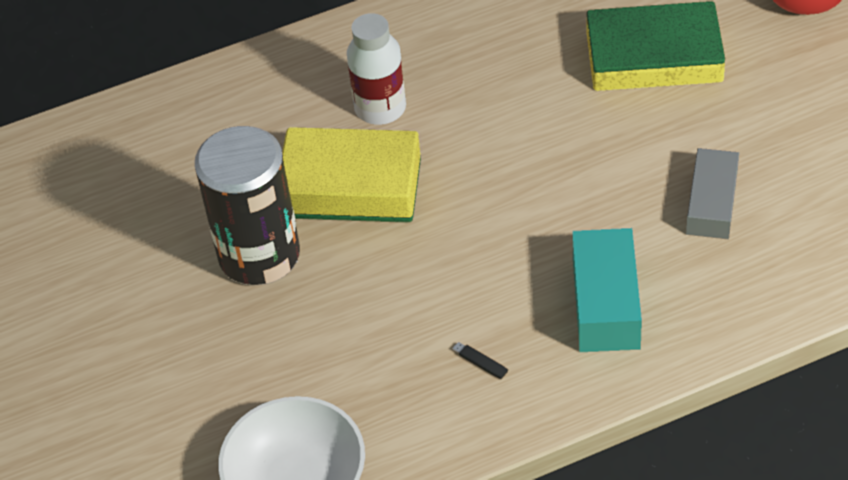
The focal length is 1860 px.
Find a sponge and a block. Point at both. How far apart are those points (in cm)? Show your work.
Sponge: at (352, 173), depth: about 148.8 cm
Block: at (606, 290), depth: about 139.5 cm
Gap in the image plane: about 21.4 cm
Depth gap = 148.8 - 139.5 = 9.3 cm
Total distance = sqrt(gap in the image plane^2 + depth gap^2) = sqrt(21.4^2 + 9.3^2) = 23.3 cm
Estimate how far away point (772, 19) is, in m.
1.611
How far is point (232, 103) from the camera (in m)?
1.592
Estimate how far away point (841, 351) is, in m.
2.394
